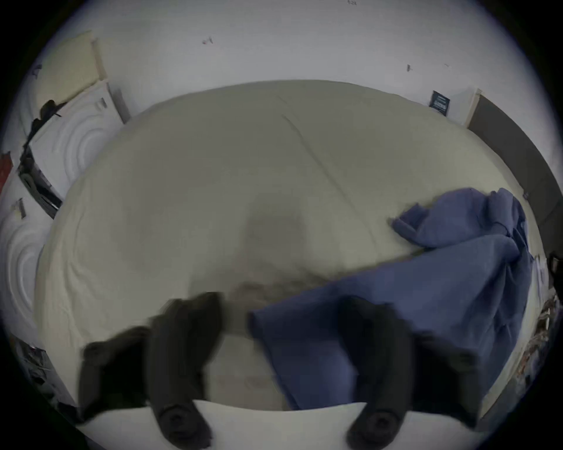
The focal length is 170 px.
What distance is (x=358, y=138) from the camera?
202 mm

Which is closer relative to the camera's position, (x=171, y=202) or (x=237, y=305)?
(x=237, y=305)

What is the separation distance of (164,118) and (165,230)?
47.7 centimetres

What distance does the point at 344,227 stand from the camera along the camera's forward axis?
12.5 cm

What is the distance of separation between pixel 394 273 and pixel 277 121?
0.877ft

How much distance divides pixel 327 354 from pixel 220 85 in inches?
39.28

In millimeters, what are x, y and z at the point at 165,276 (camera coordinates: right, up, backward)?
(-95, -41, -110)

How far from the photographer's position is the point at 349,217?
0.426 feet

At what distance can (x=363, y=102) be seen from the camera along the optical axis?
1.104ft

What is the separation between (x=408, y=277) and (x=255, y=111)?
0.359 metres

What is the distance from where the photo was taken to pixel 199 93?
539 millimetres

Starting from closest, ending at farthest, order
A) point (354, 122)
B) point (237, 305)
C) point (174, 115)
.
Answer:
point (237, 305) < point (354, 122) < point (174, 115)

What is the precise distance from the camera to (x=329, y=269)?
10.8cm

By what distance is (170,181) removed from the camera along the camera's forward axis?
0.171 m

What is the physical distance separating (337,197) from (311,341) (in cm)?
12.3

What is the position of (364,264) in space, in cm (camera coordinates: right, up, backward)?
(6.0, -2.8, -10.8)

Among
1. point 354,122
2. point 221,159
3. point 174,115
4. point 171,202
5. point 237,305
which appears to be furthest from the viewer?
point 174,115

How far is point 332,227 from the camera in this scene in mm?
126

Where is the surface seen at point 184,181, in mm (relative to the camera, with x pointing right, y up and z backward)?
(-114, 52, -168)

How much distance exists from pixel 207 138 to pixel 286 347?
0.285 metres

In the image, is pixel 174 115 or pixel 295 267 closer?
pixel 295 267

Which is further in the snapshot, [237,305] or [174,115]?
[174,115]

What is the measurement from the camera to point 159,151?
226 mm
